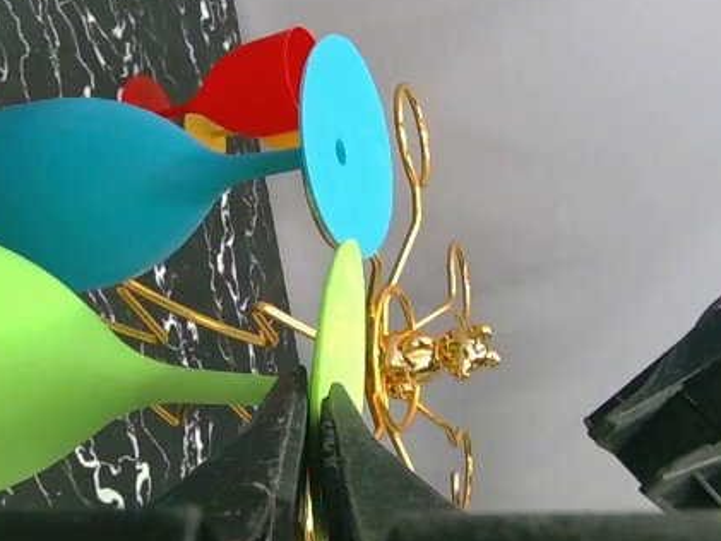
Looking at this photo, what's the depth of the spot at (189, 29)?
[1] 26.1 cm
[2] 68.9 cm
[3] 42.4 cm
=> [2]
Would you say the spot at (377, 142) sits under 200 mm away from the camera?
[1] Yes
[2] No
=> [2]
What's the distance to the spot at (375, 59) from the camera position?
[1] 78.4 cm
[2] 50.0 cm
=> [1]
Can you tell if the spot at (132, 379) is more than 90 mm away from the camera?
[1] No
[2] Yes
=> [2]
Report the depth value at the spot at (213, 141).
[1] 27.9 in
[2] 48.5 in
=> [1]
